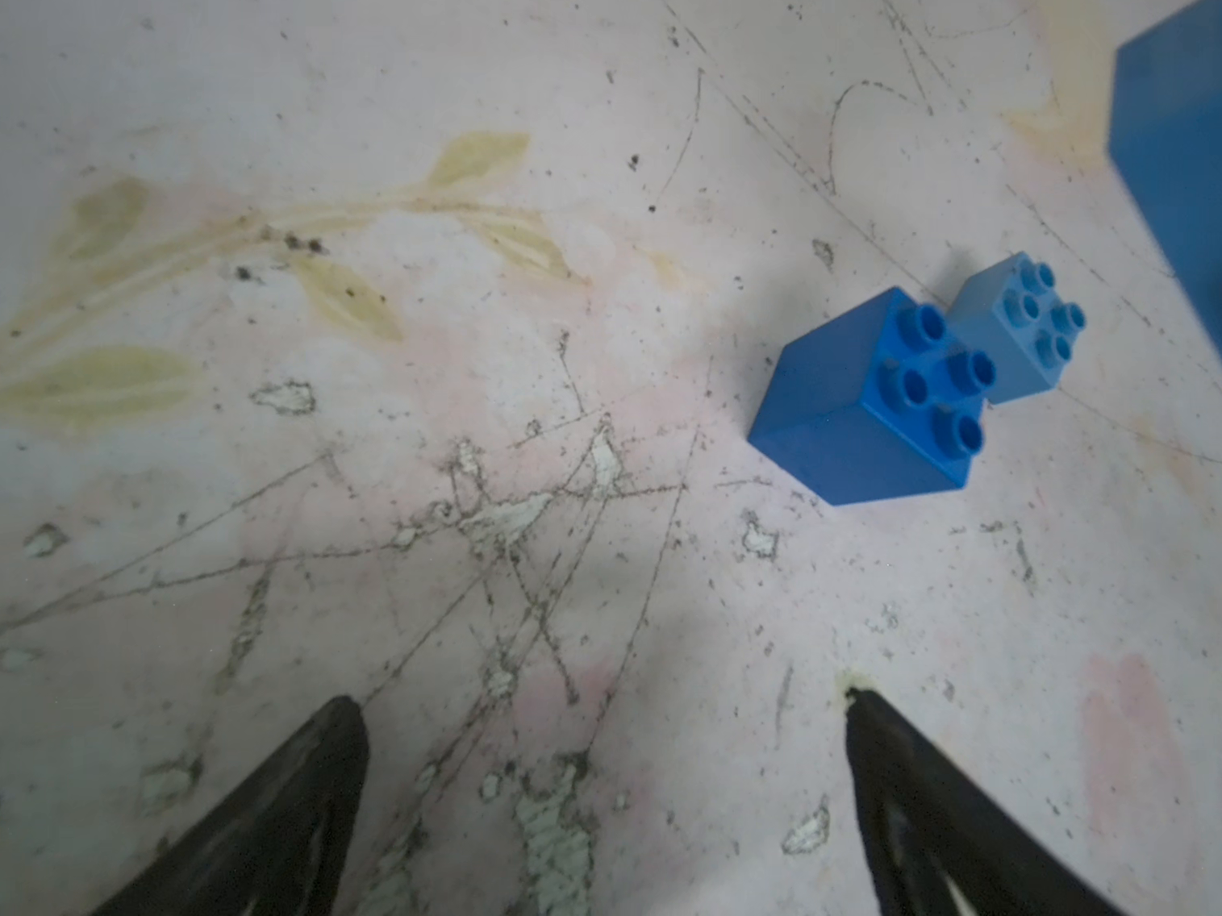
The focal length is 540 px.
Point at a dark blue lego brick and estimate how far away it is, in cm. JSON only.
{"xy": [870, 410], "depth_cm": 11.1}
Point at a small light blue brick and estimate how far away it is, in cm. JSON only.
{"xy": [1011, 316], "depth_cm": 16.6}
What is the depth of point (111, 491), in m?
0.093
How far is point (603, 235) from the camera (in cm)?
14.2
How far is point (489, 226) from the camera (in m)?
0.130
